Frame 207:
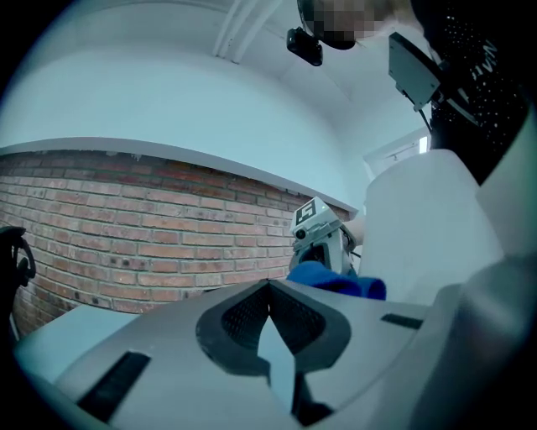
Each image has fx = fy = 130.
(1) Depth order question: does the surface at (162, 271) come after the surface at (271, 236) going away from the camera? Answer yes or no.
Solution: no
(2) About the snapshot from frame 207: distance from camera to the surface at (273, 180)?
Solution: 715 millimetres
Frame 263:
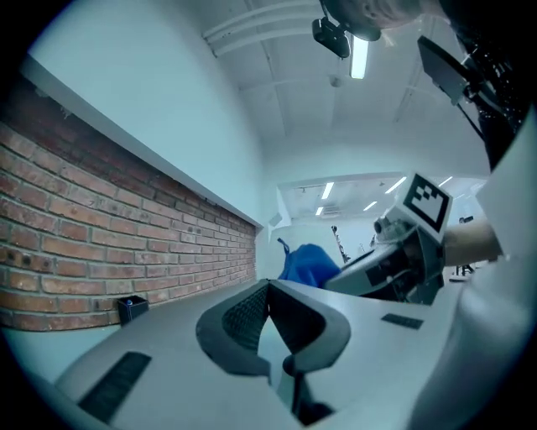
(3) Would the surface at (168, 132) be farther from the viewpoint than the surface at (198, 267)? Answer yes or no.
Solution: no
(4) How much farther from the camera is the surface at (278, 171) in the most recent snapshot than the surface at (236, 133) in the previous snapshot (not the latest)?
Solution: 1482 millimetres
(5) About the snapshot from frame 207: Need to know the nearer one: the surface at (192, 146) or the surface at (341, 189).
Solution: the surface at (192, 146)
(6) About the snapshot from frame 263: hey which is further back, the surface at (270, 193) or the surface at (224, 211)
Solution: the surface at (270, 193)
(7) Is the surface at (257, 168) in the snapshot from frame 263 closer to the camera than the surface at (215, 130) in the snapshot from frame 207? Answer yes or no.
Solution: no
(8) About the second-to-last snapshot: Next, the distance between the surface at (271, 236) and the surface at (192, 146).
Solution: 605 millimetres
